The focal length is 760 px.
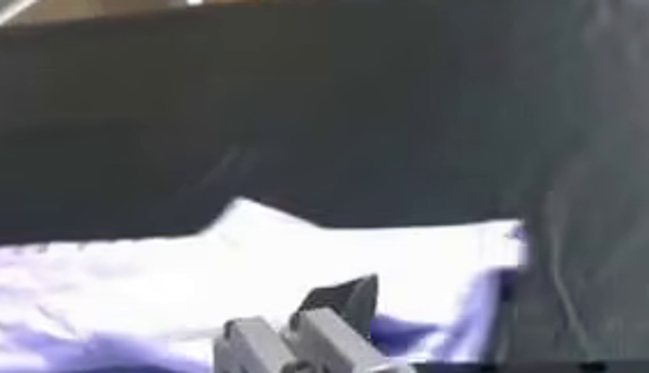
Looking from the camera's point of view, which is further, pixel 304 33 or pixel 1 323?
pixel 304 33

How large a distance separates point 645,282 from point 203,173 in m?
0.281

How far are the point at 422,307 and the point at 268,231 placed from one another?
108 mm

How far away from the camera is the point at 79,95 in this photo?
643mm

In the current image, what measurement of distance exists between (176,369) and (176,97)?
27.9 cm

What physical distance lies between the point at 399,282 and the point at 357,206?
0.251 ft

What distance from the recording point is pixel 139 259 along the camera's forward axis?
1.358 ft

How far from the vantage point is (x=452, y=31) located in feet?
1.759

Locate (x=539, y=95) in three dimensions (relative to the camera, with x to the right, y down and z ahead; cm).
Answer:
(12.9, -5.4, 43.9)

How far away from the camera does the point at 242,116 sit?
53.3 centimetres

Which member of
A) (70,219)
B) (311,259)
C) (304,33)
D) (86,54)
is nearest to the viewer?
(311,259)

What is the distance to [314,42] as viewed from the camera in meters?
0.591

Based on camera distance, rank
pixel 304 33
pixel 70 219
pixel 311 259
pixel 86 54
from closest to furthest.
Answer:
pixel 311 259, pixel 70 219, pixel 304 33, pixel 86 54

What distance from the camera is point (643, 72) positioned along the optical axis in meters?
0.420

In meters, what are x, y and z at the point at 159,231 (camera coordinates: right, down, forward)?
(-0.089, 0.024, 0.459)

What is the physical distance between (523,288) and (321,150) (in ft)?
0.586

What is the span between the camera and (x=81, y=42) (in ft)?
2.414

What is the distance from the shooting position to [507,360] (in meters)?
0.304

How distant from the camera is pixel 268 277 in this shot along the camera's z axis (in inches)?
14.73

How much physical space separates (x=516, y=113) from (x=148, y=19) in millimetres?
416

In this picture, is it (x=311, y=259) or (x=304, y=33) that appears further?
(x=304, y=33)

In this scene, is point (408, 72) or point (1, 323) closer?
point (1, 323)

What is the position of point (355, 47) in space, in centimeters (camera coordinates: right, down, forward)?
(2.4, -10.3, 56.2)
